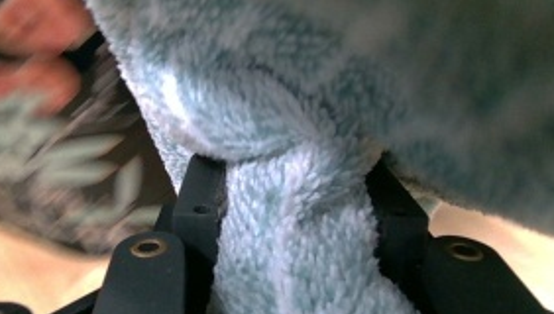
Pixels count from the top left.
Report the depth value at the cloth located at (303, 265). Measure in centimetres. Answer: about 6.8 centimetres
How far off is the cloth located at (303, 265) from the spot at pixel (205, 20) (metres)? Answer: about 0.042 metres
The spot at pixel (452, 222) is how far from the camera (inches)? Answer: about 5.8 inches
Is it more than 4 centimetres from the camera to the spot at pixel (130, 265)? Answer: yes
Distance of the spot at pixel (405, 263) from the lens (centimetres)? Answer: about 7.7 centimetres
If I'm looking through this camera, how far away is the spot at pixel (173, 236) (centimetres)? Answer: about 7.5 centimetres
